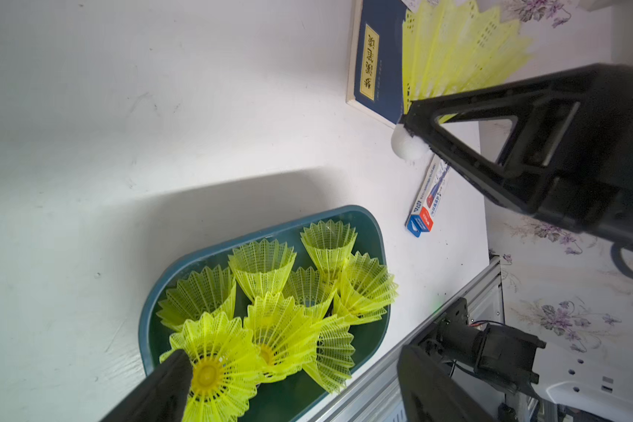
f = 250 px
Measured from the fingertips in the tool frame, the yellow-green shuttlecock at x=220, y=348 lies 6 centimetres to the left, 9 centimetres down and 7 centimetres forward.
